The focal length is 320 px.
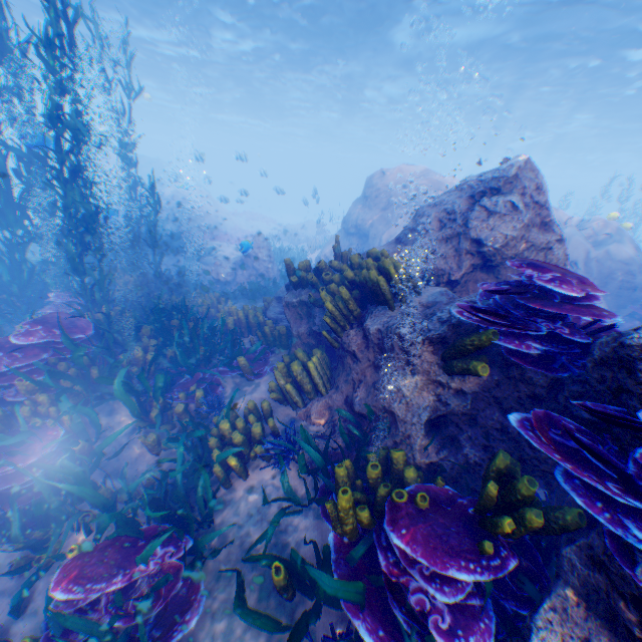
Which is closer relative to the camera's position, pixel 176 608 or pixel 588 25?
pixel 176 608

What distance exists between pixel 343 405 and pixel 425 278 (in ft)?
8.28

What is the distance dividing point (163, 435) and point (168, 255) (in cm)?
1258

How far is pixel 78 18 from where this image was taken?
5848mm

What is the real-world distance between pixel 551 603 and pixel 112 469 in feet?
17.6

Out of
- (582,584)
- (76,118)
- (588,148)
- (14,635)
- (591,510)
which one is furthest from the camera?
(588,148)

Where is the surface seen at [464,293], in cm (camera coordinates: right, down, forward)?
(244, -47, 545)

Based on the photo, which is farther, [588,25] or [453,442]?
[588,25]

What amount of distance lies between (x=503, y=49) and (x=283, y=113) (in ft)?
84.7

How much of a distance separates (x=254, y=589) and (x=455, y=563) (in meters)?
2.07

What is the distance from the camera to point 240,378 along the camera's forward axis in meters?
6.26

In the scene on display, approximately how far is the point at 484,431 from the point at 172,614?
3.65m

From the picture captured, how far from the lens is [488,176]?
5.29m

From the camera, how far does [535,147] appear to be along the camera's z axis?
42188 mm

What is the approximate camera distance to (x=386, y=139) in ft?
153

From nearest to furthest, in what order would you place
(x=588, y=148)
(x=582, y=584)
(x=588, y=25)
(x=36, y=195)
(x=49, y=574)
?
(x=582, y=584) < (x=49, y=574) < (x=36, y=195) < (x=588, y=25) < (x=588, y=148)

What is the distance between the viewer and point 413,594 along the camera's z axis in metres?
2.55

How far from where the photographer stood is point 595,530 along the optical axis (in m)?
2.32

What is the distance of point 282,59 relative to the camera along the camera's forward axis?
22578 millimetres

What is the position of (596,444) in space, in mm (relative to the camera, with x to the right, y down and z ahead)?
(1970, 886, 2297)

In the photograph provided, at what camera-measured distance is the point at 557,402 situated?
2.85 metres

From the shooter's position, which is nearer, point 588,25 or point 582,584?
point 582,584

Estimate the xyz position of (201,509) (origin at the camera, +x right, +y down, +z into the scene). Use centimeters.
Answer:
(-143, 224, 382)
